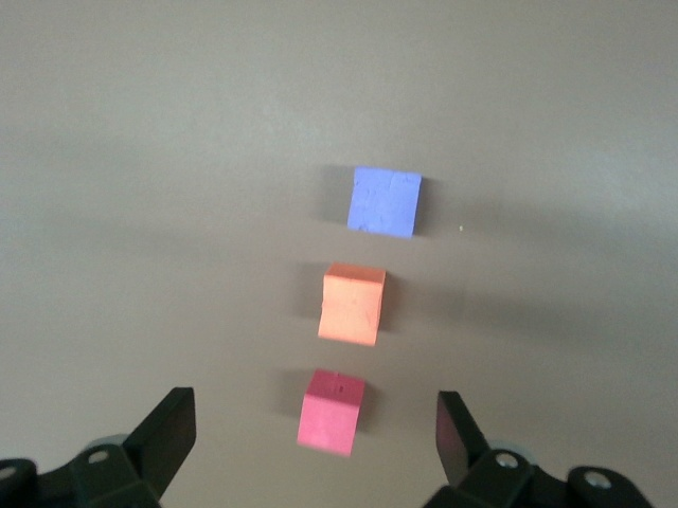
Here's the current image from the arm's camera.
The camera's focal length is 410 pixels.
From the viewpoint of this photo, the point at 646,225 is 40 cm away.
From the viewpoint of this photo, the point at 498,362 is 45 cm away.
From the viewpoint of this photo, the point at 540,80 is 39 cm away.
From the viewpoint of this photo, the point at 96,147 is 47 cm away.
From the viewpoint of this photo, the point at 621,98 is 38 cm away.
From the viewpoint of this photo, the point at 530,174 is 41 cm away.
